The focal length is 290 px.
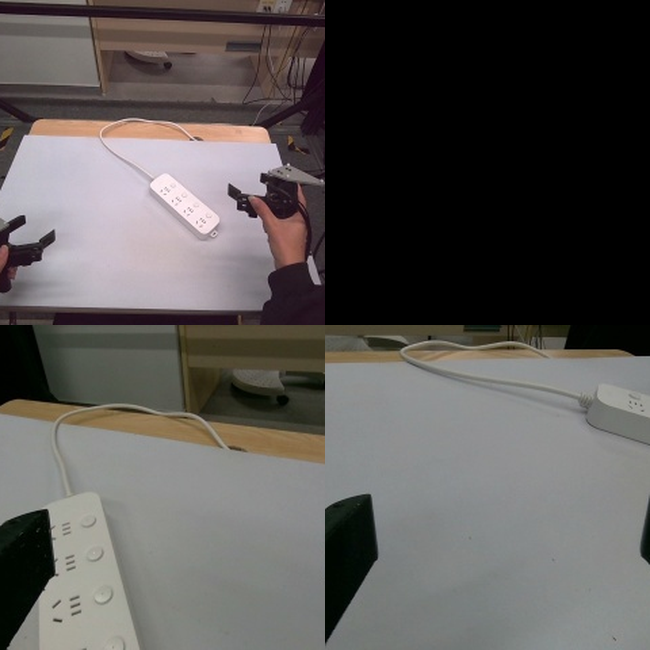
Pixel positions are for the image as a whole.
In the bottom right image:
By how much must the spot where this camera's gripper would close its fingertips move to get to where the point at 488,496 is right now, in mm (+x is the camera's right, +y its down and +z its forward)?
(-6, 0, 126)

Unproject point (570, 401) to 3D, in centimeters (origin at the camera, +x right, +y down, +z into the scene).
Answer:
(11.3, -11.7, 40.3)

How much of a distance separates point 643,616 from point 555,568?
2.31 inches

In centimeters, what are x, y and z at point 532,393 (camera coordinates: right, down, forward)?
(6.2, -12.9, 40.4)

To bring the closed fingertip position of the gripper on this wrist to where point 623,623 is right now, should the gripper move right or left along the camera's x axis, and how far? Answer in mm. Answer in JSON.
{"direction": "right", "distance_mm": 76}

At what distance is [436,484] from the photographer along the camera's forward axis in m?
0.241

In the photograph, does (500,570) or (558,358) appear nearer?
(500,570)

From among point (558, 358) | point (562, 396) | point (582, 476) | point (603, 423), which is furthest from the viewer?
point (558, 358)

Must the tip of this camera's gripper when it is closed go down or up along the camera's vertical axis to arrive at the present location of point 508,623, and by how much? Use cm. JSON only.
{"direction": "down", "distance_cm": 6.9}

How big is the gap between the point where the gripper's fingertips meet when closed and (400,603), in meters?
0.095

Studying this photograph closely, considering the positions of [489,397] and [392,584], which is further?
[489,397]

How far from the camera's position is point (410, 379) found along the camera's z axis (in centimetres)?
37.9

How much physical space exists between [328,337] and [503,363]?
1.099 metres

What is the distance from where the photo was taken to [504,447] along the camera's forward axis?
296mm

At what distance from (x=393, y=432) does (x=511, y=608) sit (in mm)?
198

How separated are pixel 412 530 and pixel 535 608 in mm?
95

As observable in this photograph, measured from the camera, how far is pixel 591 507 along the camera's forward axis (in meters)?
0.251

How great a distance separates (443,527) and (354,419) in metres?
0.164

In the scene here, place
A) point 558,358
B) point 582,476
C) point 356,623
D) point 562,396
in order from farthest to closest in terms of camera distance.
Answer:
point 558,358
point 562,396
point 582,476
point 356,623

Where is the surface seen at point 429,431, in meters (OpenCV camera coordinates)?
(-0.058, -0.057, 0.296)

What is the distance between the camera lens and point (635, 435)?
0.344 meters

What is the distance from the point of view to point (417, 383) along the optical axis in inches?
14.69

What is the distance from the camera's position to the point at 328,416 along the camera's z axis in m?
0.288

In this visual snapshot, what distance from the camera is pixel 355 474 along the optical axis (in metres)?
0.234

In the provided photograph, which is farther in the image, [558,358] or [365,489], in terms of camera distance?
[558,358]

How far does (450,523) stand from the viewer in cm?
21.3

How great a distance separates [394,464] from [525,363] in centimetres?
33.7
